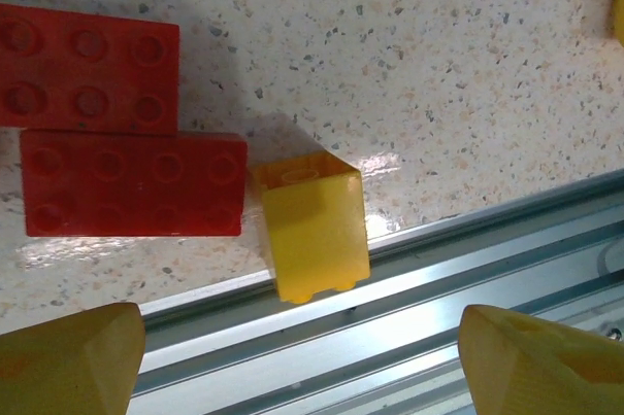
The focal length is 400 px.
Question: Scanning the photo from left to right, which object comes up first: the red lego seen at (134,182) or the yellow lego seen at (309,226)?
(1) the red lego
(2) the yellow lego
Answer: 1

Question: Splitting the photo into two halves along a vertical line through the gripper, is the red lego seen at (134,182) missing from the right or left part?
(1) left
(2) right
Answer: 2

